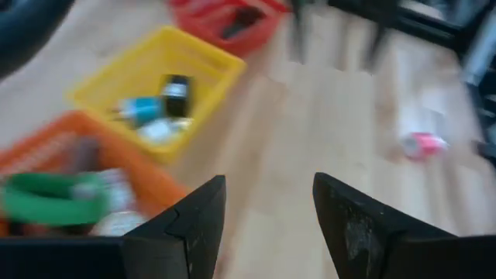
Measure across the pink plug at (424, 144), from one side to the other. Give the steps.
Physical size: about 3.6 cm
Opposite edges: (424, 132), (424, 160)
Size in pixels = 160 - 132 = 28 px
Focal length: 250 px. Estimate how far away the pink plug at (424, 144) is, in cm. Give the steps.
Depth = focal length * physical size / size in pixels = 250 * 3.6 / 28 = 32.1 cm
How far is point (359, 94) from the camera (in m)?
0.40
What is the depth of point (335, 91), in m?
0.39
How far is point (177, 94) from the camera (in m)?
0.28
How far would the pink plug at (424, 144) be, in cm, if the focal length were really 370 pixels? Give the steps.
Depth = focal length * physical size / size in pixels = 370 * 3.6 / 28 = 47.6 cm
